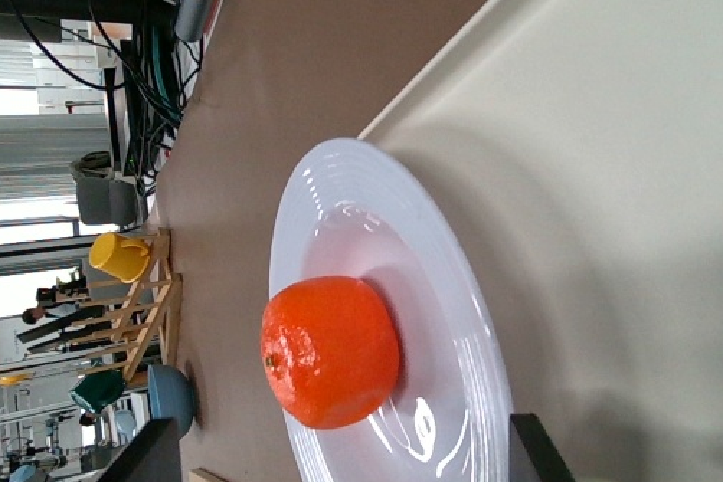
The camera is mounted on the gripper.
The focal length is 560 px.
[request] Estimate the orange @ [329, 340]'s real width, not how big it looks in the image.
[reply] around 6.4 centimetres
[request] The orange @ [329, 340] or the blue bowl @ [172, 399]: which one is farther away from the camera?
[reply] the blue bowl
